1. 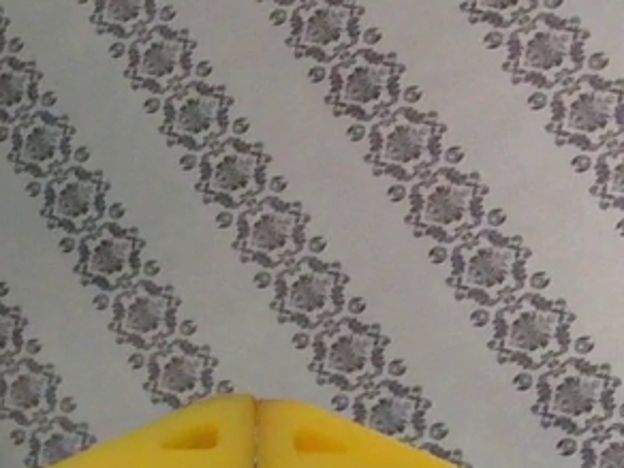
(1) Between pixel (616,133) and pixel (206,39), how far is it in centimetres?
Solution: 34.3 centimetres
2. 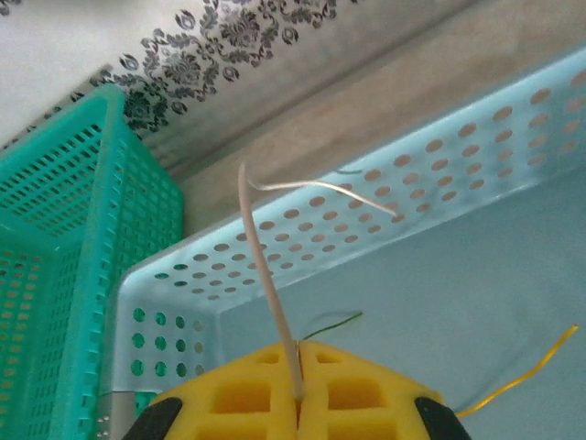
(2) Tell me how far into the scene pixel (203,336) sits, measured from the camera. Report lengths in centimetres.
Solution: 24.7 centimetres
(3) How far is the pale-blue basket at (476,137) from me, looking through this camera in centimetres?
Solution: 16.2 centimetres
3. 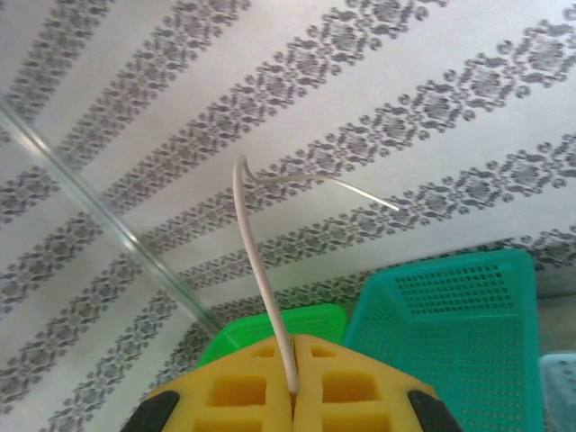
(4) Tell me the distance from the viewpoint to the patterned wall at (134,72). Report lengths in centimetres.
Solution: 59.4 centimetres
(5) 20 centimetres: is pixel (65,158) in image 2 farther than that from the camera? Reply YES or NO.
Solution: YES
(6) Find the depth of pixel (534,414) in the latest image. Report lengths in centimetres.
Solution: 33.2 centimetres
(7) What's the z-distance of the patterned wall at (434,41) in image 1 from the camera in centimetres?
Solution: 68.5 centimetres
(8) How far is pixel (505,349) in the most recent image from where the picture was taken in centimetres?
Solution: 49.8 centimetres
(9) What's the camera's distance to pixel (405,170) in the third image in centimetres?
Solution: 51.8 centimetres
